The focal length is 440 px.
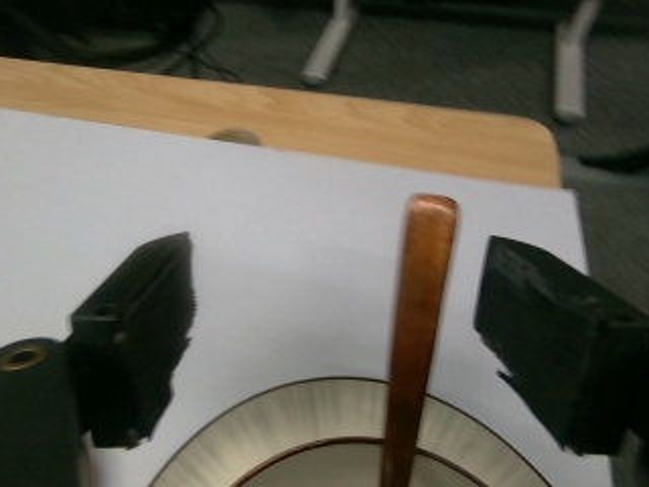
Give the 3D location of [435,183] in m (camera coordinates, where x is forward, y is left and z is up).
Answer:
(0.310, -0.075, 0.041)

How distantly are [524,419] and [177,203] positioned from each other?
0.24 metres

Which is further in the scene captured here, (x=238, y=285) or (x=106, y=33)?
(x=106, y=33)

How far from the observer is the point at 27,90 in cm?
41.4

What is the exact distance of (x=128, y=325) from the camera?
0.216 ft

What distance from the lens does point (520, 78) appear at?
1.45 metres

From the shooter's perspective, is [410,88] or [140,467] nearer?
[140,467]

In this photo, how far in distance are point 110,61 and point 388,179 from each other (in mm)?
1537

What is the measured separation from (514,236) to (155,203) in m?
0.24

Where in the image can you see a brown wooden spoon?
(420, 305)

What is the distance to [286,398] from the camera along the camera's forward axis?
0.19 m

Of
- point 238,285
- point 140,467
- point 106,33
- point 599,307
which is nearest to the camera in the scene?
point 599,307

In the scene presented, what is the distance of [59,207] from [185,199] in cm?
9.0

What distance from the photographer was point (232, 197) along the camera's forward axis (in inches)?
11.90

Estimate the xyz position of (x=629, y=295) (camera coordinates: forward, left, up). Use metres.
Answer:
(0.979, -0.644, -0.110)

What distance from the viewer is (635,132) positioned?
4.157ft

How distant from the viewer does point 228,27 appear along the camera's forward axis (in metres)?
1.69

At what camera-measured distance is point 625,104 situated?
1.34 m

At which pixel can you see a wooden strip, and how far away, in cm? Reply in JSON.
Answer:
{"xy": [167, 100], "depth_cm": 40.1}
